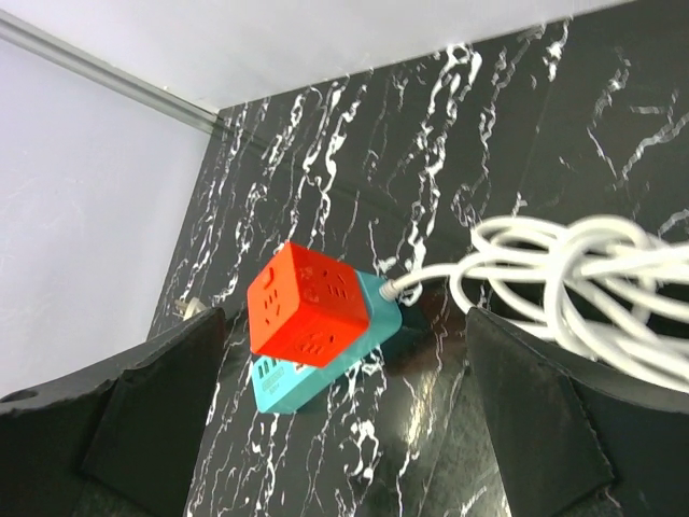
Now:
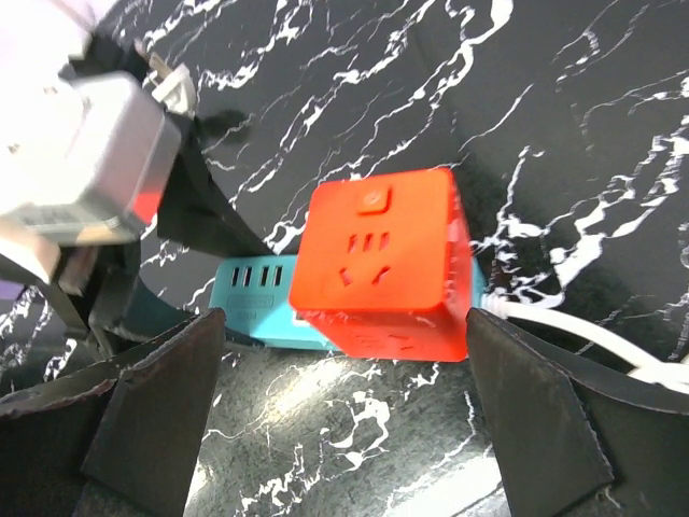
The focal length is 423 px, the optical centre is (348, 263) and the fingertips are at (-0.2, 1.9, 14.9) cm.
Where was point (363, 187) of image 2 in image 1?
[261, 276]
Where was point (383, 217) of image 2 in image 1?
[272, 283]
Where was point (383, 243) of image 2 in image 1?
[276, 295]
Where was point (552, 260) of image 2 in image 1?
[407, 268]
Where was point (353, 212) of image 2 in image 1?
[262, 289]
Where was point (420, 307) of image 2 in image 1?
[294, 310]
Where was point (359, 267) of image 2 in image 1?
[270, 313]
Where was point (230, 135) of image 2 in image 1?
[237, 322]
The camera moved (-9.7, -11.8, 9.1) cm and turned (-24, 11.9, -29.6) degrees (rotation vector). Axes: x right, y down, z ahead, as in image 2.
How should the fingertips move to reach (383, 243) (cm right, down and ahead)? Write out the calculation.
Same point in image 1: (276, 295)
Lens distortion: small
With the camera's turn undone = (276, 295) rotated by (24, -11.9, 29.6) degrees = (216, 43)
Disparity in y = 43 - 243 = -200 px
Pixels from centre = 43 - 263 = -220 px
Depth = (focal length * move down - pixels from centre * move ahead) / disparity = (423 * (-11.8) - (-220) * 9.1) / (-200) = (-4991.4 - (-2002)) / (-200) = -2989.4 / (-200) = 14.9 cm
Right of the camera = (x - centre x) * depth / focal length = (383 - 348) * 14.9 / 423 = 1.2 cm
Down from the camera = (y - centre y) * depth / focal length = (243 - 263) * 14.9 / 423 = -0.7 cm
From the fingertips = (right, down, depth) - fingertips = (1.2, -0.7, 14.9) - (-0.2, 1.9, 14.9) = (1.4, -2.6, 0.0) cm
Between the fingers? no
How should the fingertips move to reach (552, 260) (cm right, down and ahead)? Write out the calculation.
Same point in image 1: (407, 268)
Lens distortion: small
With the camera's turn undone = (407, 268) rotated by (24, -11.9, 29.6) degrees = (359, 98)
Disparity in x = 359 - 552 = -193 px
Pixels from centre = 359 - 348 = 11 px
Depth = (focal length * move right - pixels from centre * move ahead) / disparity = (423 * (-9.7) - 11 * 9.1) / (-193) = (-4103.1 - 100.1) / (-193) = -4203.2 / (-193) = 21.8 cm
Right of the camera = (x - centre x) * depth / focal length = (552 - 348) * 21.8 / 423 = 10.5 cm
Down from the camera = (y - centre y) * depth / focal length = (260 - 263) * 21.8 / 423 = -0.2 cm
From the fingertips = (right, down, depth) - fingertips = (10.5, -0.2, 21.8) - (-0.2, 1.9, 14.9) = (10.7, -2.1, 6.9) cm
Between the fingers? no
